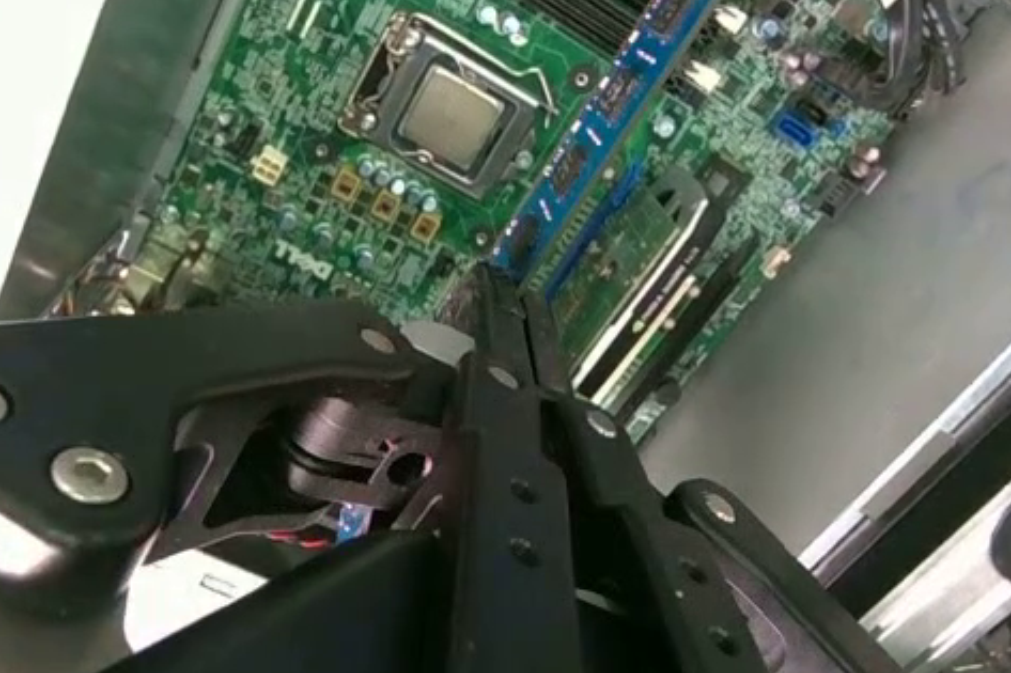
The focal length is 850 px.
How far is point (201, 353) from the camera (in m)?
0.097
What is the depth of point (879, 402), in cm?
28.0
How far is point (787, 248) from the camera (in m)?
0.361
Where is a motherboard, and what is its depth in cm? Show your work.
Pixel: (439, 22)
Opposite edges: (215, 66), (845, 206)
Span in pixels = √((845 − 215)² + (206 − 66)²) = 645 px
Actual span ≈ 25.8 cm
Distance = focal length × actual span / span in pixels = 850 × 25.8 / 645 = 34.0 cm
